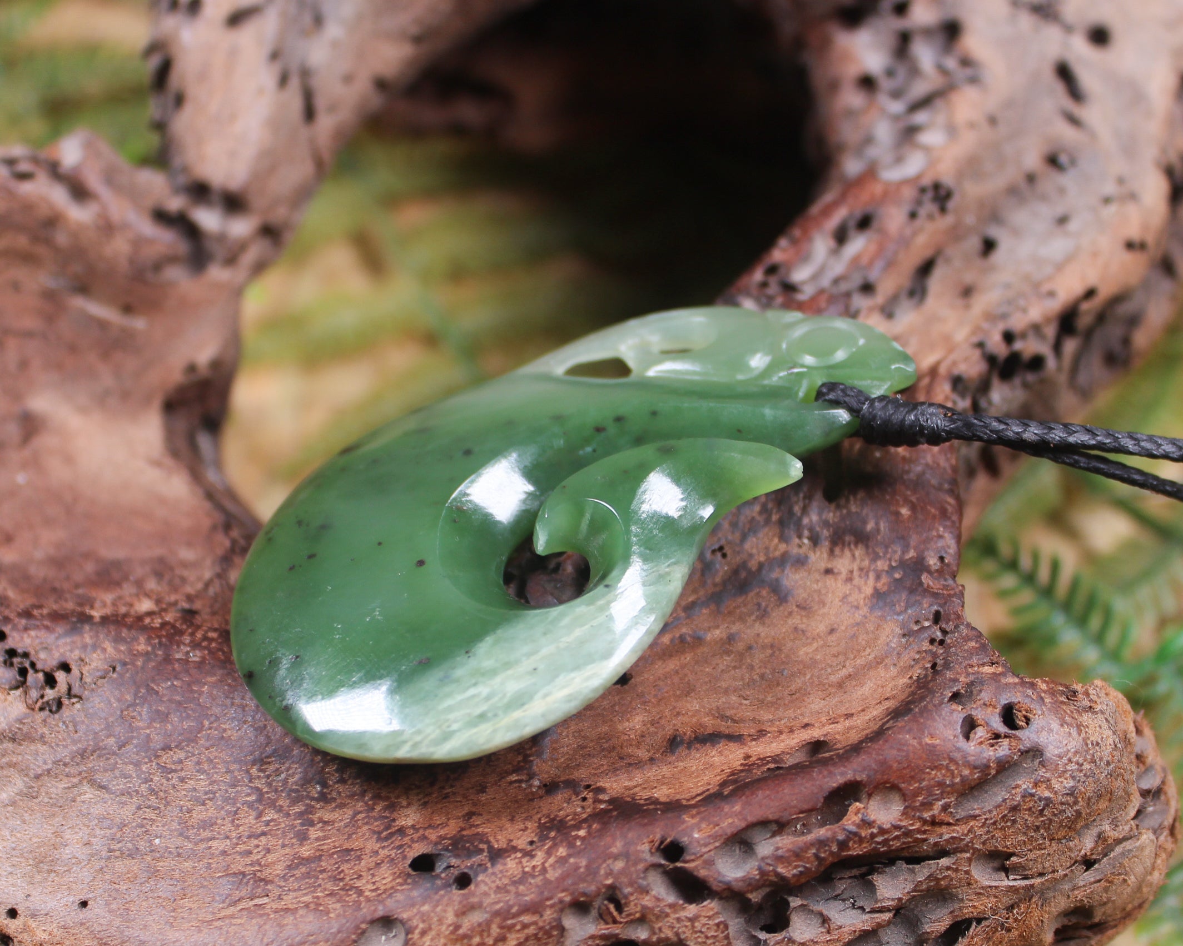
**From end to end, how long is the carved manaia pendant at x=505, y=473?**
~50 millimetres.

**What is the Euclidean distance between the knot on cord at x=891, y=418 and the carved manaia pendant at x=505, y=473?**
~28 millimetres.

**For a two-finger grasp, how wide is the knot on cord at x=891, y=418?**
~4 millimetres.

